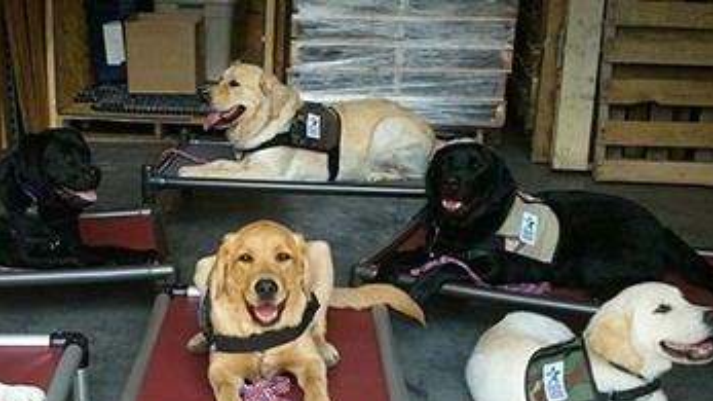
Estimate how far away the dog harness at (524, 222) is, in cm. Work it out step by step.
Edge pixels: (498, 228), (555, 254)
Actual size ≈ 19.8 cm
Size in pixels = √((555 - 498)² + (254 - 228)²) = 63 px
Focal length ≈ 1190 px
Distance = focal length · actual size / size in pixels = 1190 · 19.8 / 63 = 374.0 cm
